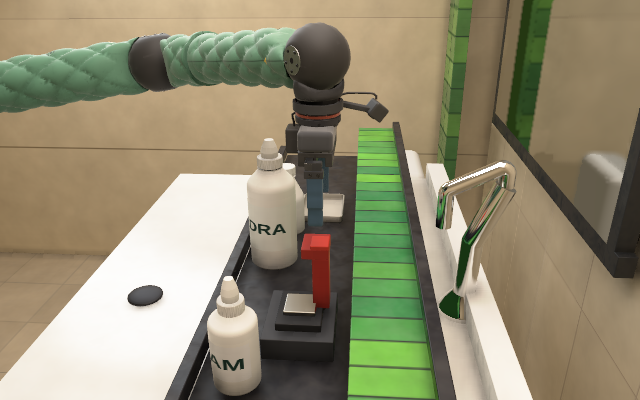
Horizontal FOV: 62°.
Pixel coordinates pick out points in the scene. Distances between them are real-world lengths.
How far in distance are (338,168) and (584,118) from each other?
646mm

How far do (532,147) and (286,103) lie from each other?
1.154m

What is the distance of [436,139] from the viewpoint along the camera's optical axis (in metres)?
2.411

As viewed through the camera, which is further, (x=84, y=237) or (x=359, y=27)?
(x=84, y=237)

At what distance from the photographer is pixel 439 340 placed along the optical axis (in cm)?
66.7

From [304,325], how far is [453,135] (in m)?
1.572

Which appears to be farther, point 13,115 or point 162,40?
point 13,115

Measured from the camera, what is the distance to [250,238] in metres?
1.034

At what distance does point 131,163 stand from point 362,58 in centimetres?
122.3

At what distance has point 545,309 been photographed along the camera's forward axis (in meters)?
1.610

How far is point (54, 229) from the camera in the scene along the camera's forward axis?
2772 millimetres

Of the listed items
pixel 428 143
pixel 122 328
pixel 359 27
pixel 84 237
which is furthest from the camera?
pixel 84 237

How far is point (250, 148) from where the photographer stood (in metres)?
2.500

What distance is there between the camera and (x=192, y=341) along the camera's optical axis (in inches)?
31.21

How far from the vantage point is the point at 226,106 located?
2424 millimetres

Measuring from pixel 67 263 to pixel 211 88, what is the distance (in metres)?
1.222

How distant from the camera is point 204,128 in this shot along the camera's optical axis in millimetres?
2477

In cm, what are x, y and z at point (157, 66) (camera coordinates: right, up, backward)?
(-31.5, 25.8, -102.3)

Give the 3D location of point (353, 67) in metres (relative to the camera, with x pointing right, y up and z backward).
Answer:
(0.146, 0.579, -2.307)

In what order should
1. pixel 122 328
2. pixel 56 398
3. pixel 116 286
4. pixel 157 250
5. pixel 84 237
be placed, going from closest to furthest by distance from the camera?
pixel 56 398 → pixel 122 328 → pixel 116 286 → pixel 157 250 → pixel 84 237

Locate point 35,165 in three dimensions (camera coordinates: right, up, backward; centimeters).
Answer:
(-141.5, 17.2, -262.6)

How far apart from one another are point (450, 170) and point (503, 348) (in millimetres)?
1469
